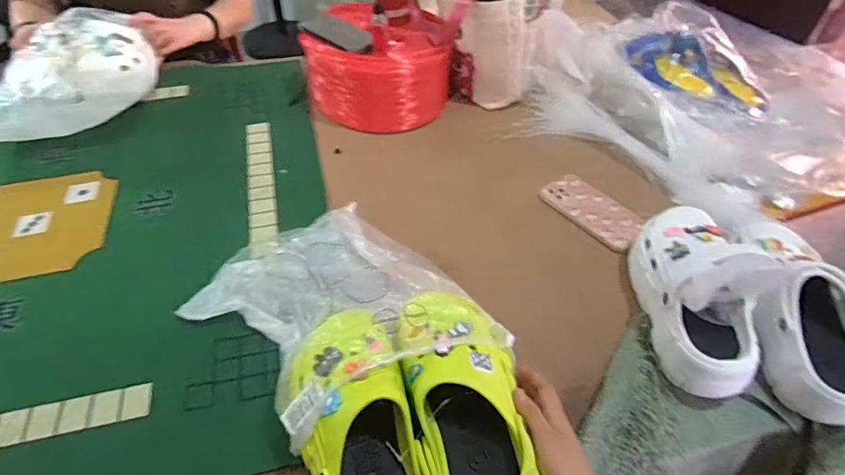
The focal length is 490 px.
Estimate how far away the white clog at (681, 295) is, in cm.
59.7
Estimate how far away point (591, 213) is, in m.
0.759
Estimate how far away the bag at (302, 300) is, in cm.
56.7
